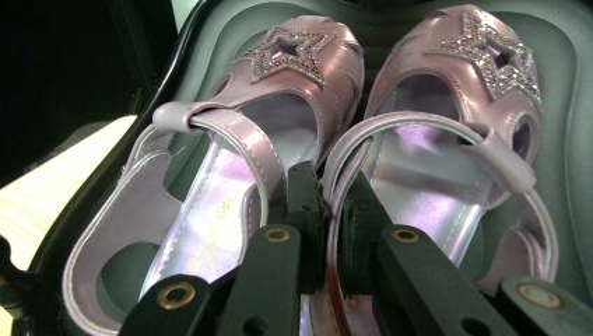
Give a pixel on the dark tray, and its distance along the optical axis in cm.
<574, 90>, 16 centimetres
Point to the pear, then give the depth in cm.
Not found.
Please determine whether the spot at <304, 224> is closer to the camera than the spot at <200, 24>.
Yes.
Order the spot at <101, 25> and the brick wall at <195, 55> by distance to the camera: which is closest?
Not in the image.
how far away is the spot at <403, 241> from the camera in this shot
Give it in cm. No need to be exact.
Approx. 7 centimetres.
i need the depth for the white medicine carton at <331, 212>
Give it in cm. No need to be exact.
Can't see any white medicine carton.
